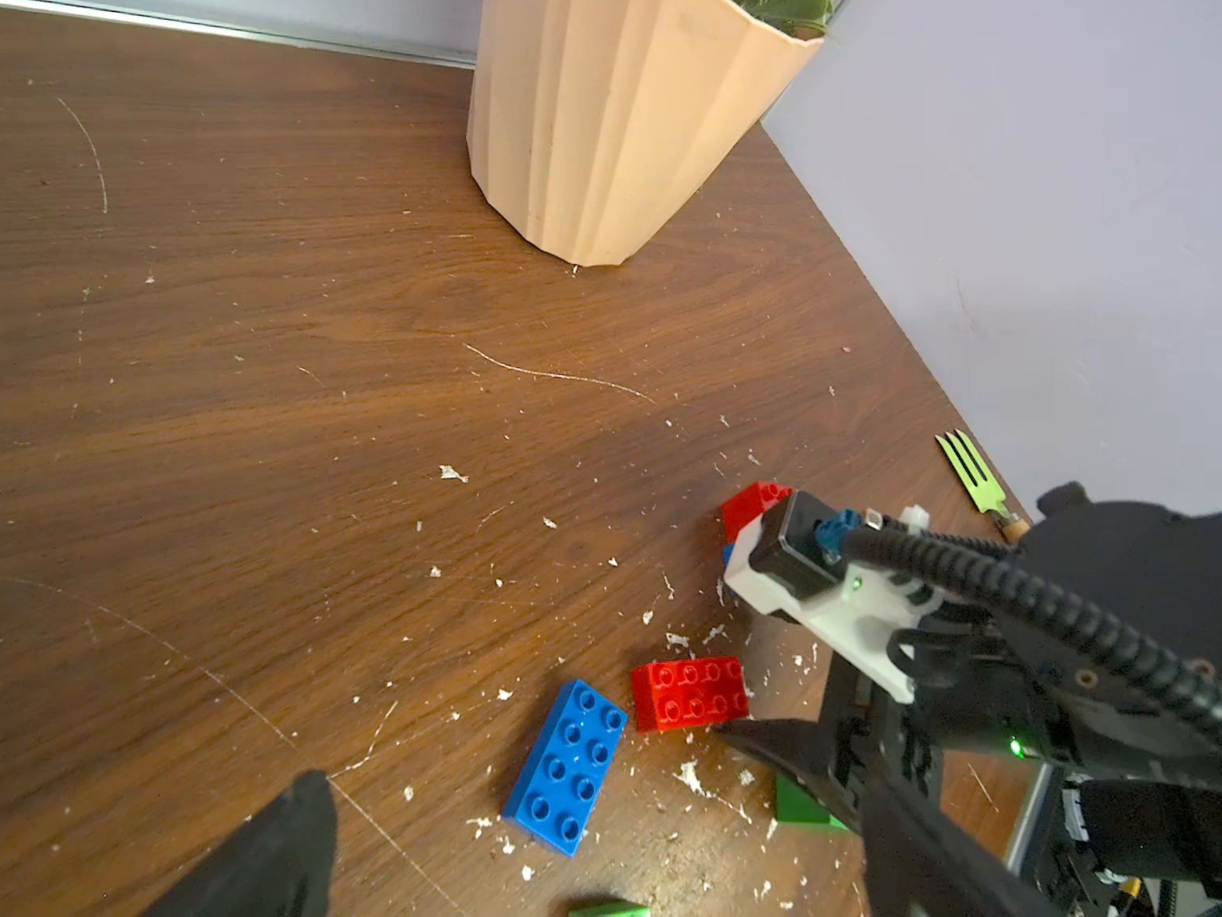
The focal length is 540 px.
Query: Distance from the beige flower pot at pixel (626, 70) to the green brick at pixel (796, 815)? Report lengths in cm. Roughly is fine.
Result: About 39 centimetres.
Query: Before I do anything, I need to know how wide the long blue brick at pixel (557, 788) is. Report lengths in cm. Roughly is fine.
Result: Probably around 4 centimetres.
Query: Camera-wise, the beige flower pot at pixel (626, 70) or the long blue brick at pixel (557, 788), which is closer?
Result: the long blue brick
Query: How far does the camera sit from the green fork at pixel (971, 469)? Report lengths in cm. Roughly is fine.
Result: I'd say 60 centimetres.
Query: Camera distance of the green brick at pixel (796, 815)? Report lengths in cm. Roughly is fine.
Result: About 30 centimetres from the camera.
